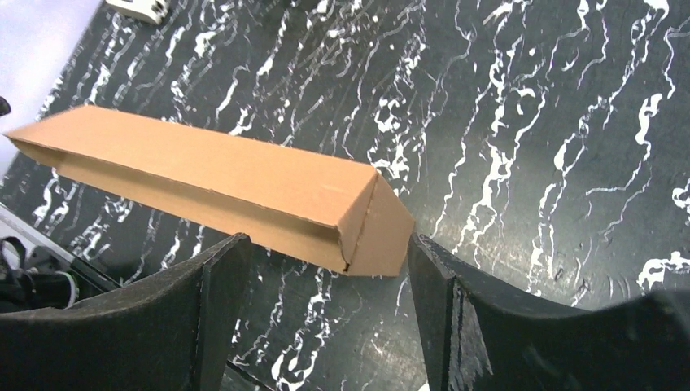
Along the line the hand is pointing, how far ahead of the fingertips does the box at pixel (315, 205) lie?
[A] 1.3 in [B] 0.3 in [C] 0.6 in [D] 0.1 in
[A]
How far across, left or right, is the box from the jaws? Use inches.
left: 0.3 in
